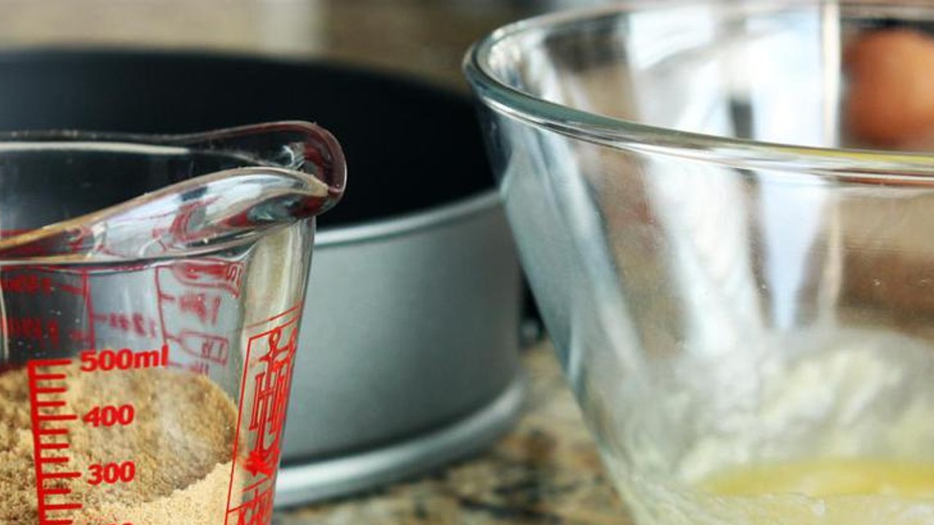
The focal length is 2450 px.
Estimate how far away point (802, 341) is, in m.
0.830
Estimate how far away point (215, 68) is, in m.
1.072
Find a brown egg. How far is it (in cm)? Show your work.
Pixel: (899, 87)
Endpoints: (873, 144), (925, 34)
Apparent span = √((925 − 873)² + (144 − 34)²) = 122 px
True span ≈ 4.7 cm
Distance = focal length × true span ÷ apparent span = 2450 × 4.7 ÷ 122 = 94.4 cm
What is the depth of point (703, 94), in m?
0.928
